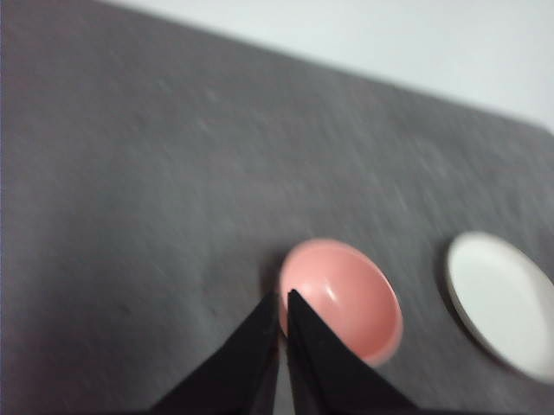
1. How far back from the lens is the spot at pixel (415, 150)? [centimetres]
About 69.3 cm.
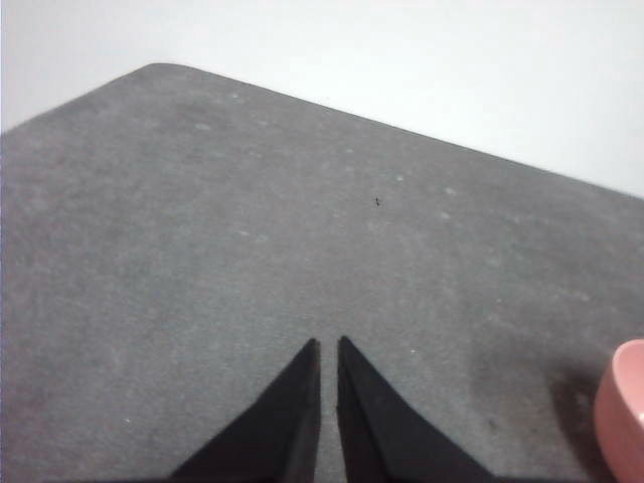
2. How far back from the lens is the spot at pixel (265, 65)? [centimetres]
About 66.6 cm.
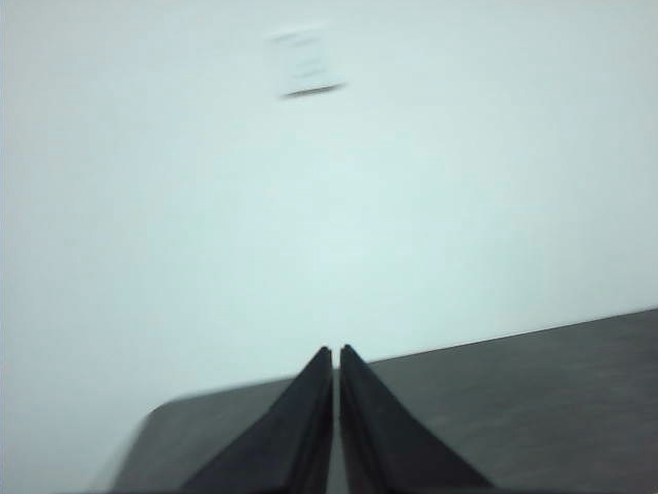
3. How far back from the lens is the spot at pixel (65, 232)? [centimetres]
About 70.5 cm.
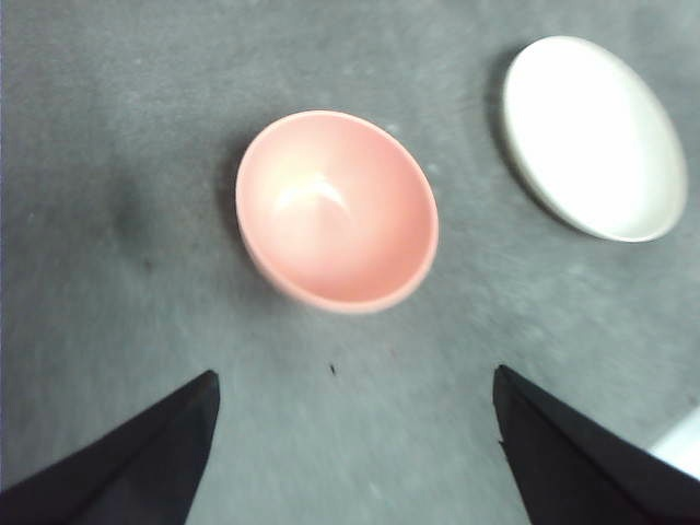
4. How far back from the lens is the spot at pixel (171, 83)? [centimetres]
About 32.2 cm.
